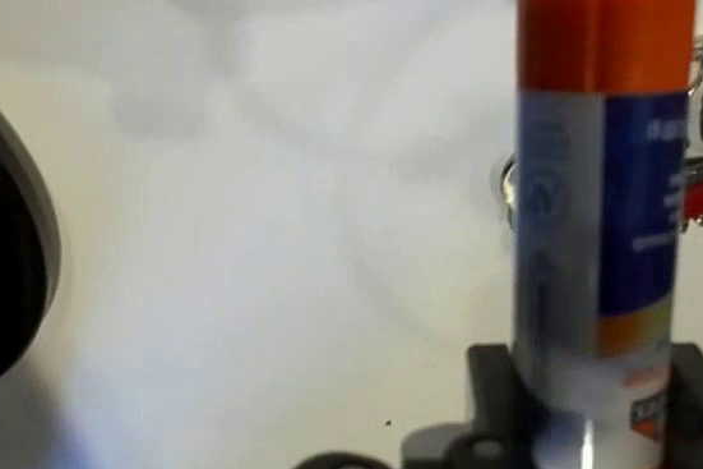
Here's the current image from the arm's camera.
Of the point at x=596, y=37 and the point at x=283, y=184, the point at x=596, y=37 is higher.
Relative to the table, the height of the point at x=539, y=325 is 0.181 m.
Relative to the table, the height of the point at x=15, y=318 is 0.016 m.
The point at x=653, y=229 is 0.179 m above the table.
